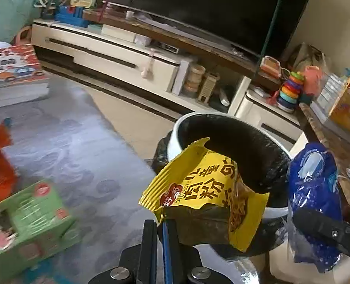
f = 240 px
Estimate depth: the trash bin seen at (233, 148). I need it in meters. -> 0.437 m
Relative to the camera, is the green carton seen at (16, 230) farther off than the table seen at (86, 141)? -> no
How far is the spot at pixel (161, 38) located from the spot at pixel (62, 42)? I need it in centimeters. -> 65.5 cm
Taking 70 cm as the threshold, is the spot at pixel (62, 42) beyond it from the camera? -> yes
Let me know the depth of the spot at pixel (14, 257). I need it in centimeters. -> 12.0 cm
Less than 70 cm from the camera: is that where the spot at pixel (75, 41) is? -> no
